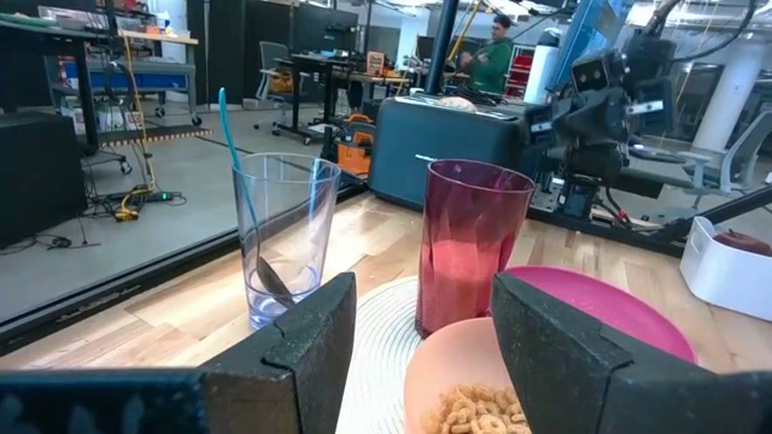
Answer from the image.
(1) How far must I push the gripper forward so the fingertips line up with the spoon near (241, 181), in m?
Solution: about 0.186 m
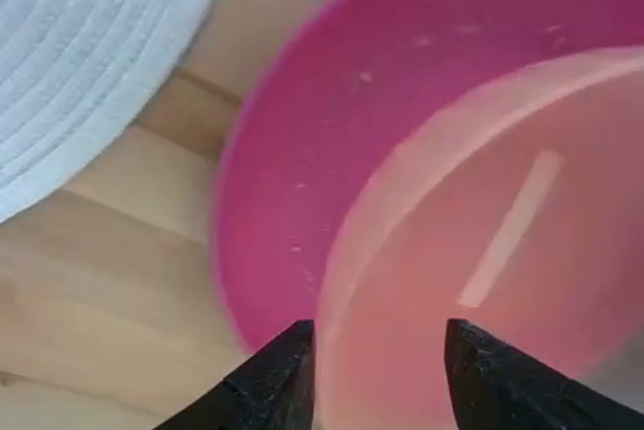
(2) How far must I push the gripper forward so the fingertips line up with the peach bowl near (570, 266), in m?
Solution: about 0.089 m
